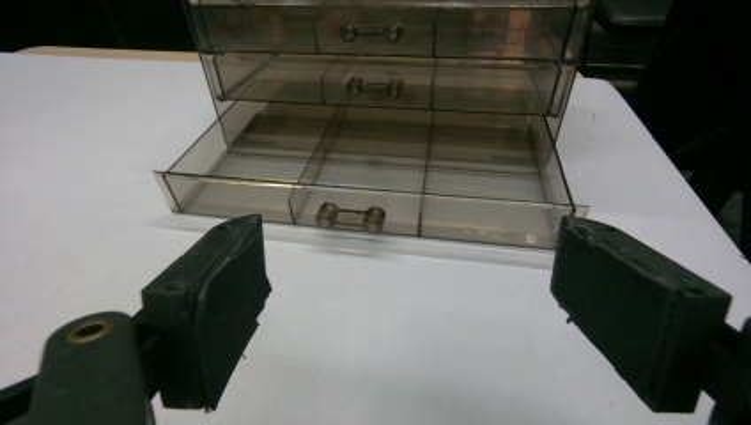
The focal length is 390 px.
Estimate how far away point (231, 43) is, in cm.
24.1
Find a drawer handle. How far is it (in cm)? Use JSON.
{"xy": [332, 216], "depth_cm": 19.8}
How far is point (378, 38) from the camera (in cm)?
22.3
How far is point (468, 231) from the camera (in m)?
0.199
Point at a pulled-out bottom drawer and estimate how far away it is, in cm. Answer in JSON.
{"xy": [376, 170], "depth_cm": 25.8}
